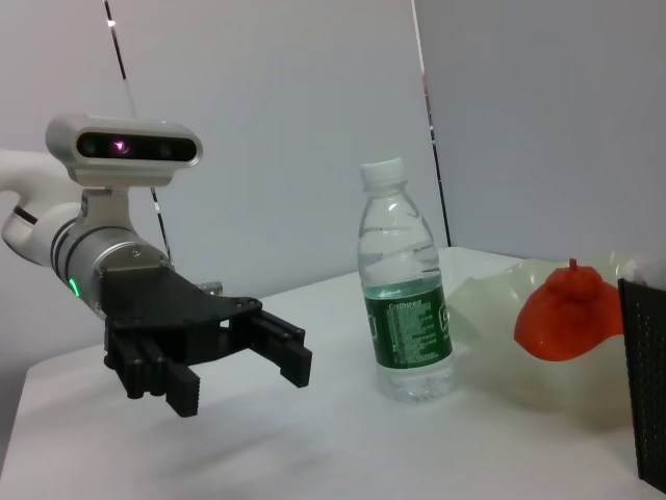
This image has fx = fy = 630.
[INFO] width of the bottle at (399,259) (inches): 2
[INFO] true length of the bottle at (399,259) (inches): 7
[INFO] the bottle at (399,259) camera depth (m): 0.45
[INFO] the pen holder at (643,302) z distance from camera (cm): 30
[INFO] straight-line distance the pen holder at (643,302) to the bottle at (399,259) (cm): 18
